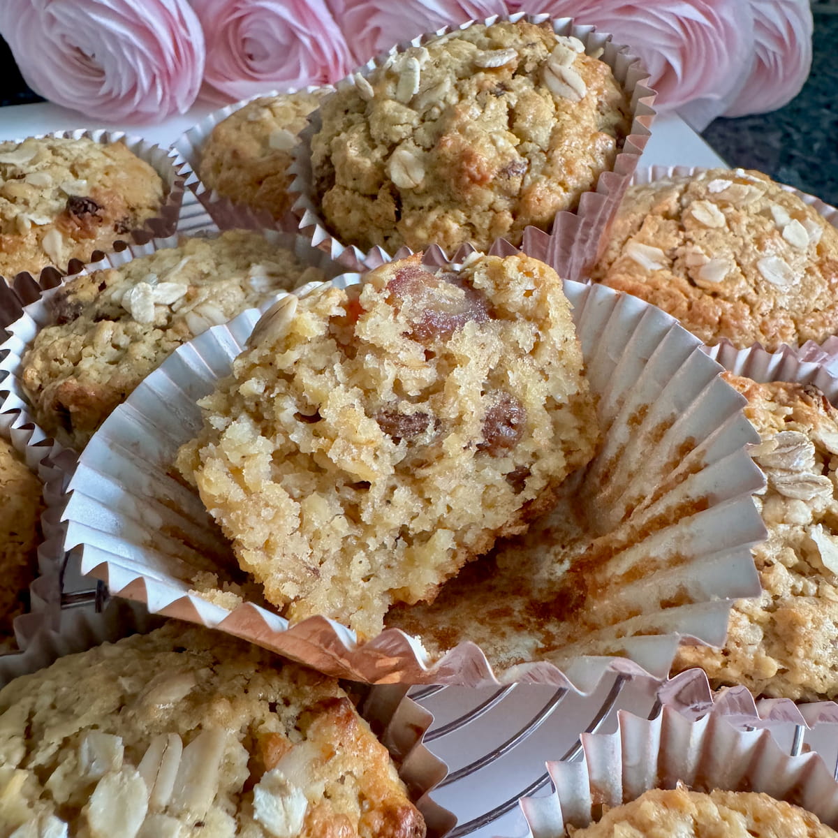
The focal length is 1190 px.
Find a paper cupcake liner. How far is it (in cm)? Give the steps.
Position in the image: (640, 456)
Endpoints: (67, 521), (761, 486)
Span in pixels = √((761 - 67)² + (521 - 486)²) = 695 px
Real span ≈ 10.3 cm
Depth = focal length · real span / span in pixels = 1190 · 10.3 / 695 = 17.6 cm
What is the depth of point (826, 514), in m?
0.188
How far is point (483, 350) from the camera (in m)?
0.174
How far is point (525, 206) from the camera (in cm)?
21.2
